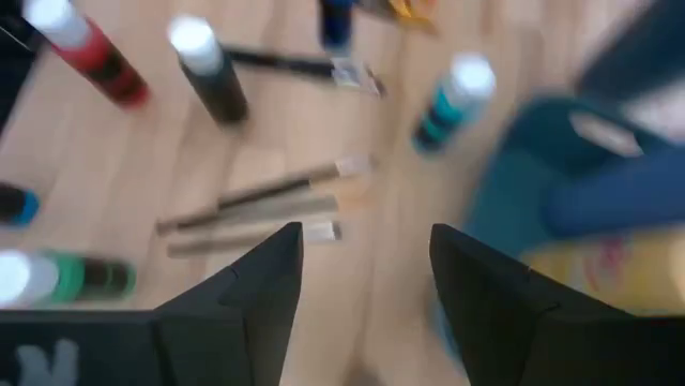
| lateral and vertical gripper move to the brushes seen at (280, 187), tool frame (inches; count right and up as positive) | -2.4, -1.6 |
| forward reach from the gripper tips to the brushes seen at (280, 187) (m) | 0.179 |
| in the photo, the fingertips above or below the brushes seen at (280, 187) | below |
